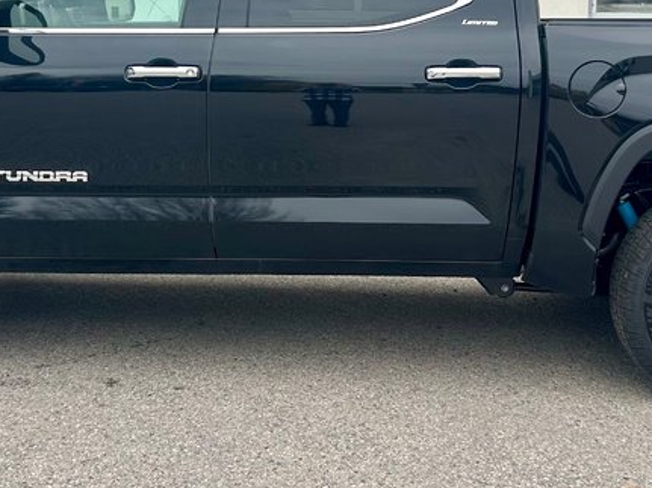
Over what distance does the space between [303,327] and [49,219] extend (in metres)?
1.42

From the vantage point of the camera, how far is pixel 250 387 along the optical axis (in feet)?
14.4

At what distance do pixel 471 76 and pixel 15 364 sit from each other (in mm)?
2213

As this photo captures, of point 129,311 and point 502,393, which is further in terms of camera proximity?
point 129,311

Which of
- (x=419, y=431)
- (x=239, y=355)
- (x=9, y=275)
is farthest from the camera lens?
(x=9, y=275)

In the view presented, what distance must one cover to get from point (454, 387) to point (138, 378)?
1.27 meters

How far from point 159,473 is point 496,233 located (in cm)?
158

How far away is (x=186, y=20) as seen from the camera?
4194 mm

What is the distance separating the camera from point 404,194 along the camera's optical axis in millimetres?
4242

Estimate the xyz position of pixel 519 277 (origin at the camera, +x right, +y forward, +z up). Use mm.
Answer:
(783, 4482, -128)

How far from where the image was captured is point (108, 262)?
14.4ft

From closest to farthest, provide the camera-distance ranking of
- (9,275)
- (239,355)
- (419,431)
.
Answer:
(419,431) → (239,355) → (9,275)

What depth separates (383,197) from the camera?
4249mm

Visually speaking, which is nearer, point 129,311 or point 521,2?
point 521,2

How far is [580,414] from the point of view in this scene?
4.22 meters

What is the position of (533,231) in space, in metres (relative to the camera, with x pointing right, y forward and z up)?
(0.80, 4.28, 0.05)

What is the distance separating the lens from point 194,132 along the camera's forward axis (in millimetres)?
4168

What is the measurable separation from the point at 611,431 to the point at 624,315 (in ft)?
1.49

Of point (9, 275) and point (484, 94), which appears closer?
point (484, 94)

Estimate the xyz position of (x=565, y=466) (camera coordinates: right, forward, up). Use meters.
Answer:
(0.79, 3.77, -0.73)

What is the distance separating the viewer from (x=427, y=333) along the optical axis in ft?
16.9

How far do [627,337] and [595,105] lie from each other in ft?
2.98

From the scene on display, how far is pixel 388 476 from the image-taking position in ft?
12.0
